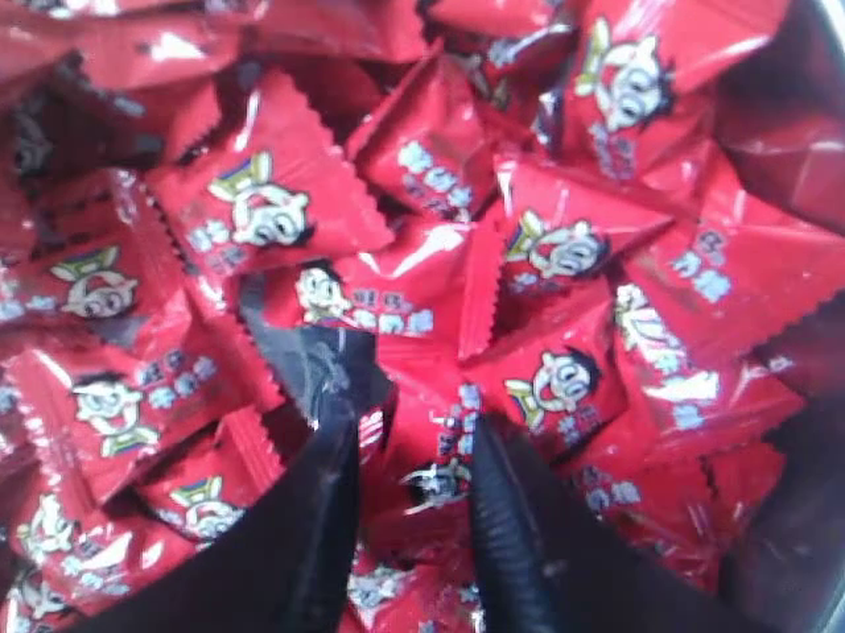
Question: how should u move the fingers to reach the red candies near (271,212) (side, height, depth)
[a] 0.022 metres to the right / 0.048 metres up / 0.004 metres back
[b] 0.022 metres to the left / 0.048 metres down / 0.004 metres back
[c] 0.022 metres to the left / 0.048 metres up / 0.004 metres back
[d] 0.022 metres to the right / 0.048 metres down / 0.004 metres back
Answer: [c] 0.022 metres to the left / 0.048 metres up / 0.004 metres back

